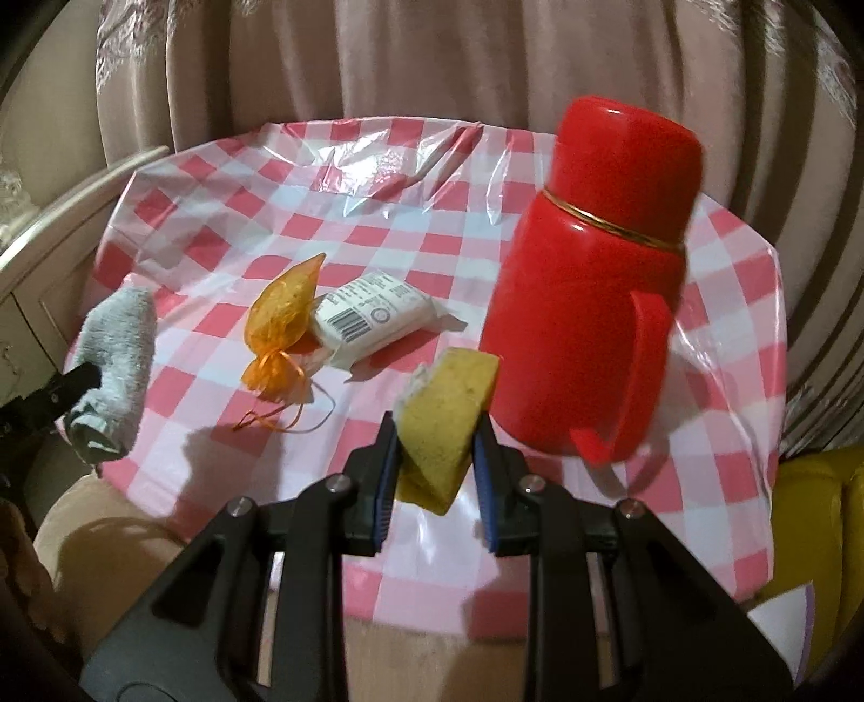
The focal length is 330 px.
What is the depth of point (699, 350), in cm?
30.6
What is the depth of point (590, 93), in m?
0.391
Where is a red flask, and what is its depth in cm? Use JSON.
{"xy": [600, 303], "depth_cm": 15.0}
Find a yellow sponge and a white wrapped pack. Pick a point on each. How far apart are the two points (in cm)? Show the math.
Yellow sponge: at (446, 411), depth ≈ 11.2 cm
White wrapped pack: at (373, 319), depth ≈ 27.3 cm
Difference across the image ≈ 6.8 cm
Depth difference = 27.3 − 11.2 = 16.1 cm
Total distance = √(difference across the image² + depth difference²) = √(6.8² + 16.1²) = 17.5 cm
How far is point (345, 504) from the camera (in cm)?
7.3
